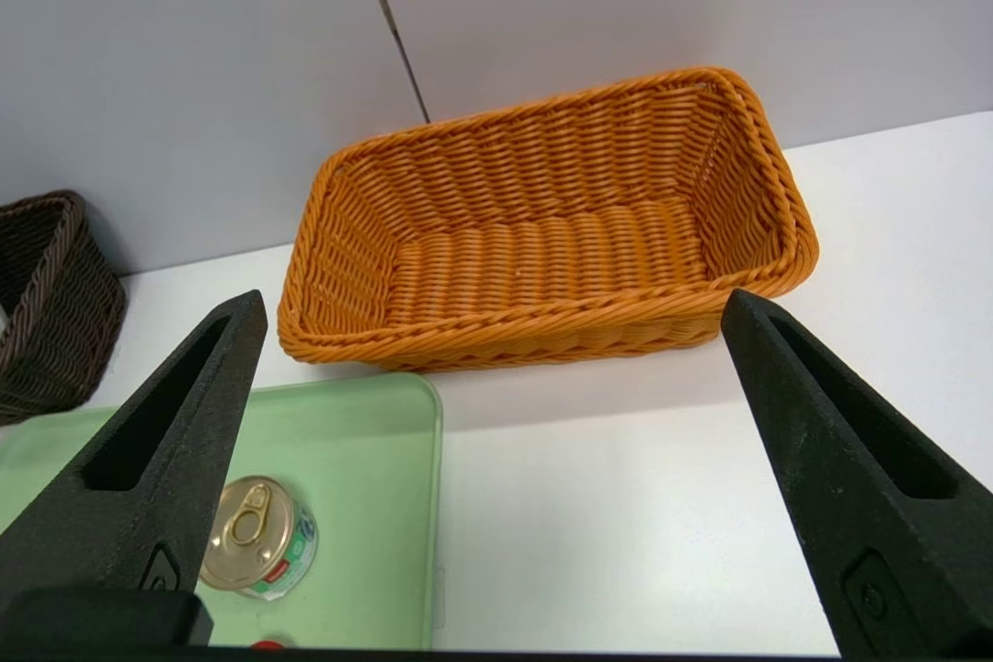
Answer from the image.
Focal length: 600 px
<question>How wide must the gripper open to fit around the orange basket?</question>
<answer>184 millimeters</answer>
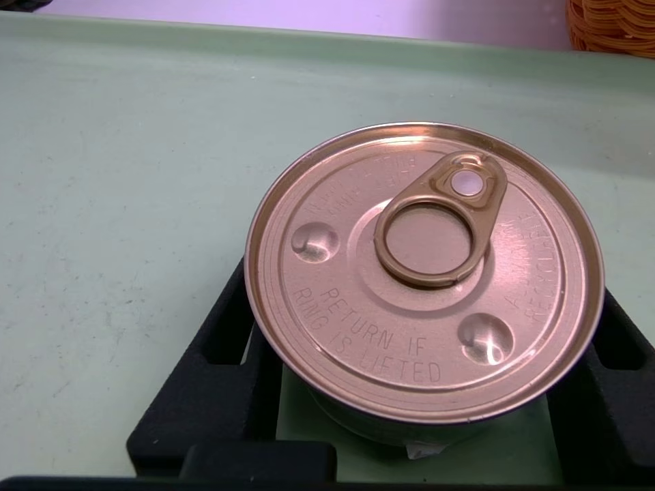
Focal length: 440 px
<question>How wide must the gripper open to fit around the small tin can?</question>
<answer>68 millimeters</answer>
